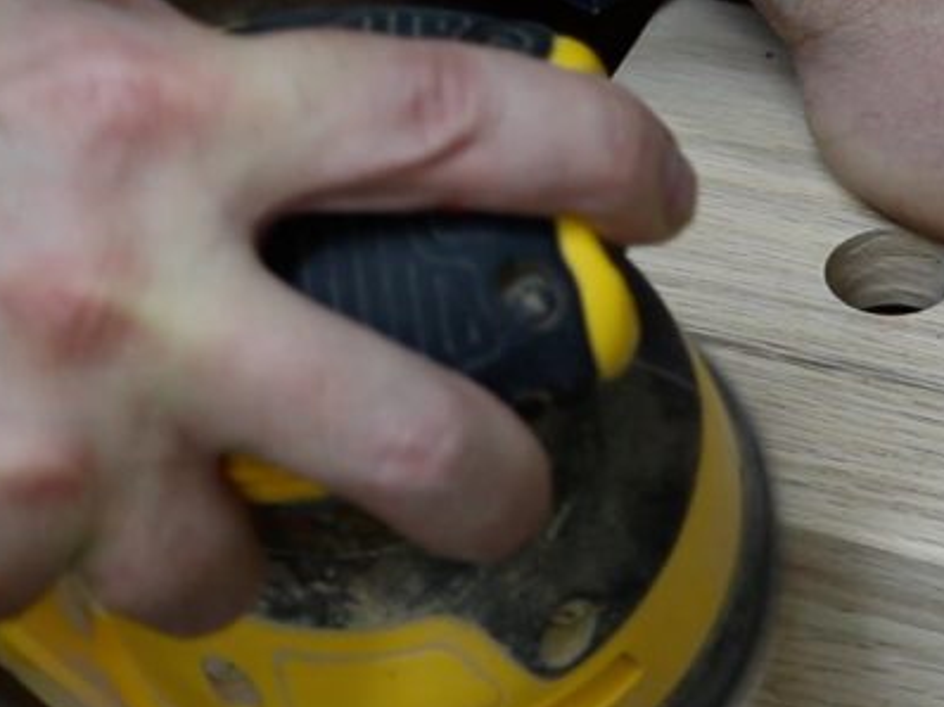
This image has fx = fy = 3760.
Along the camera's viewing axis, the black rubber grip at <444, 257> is 0.566 meters out.
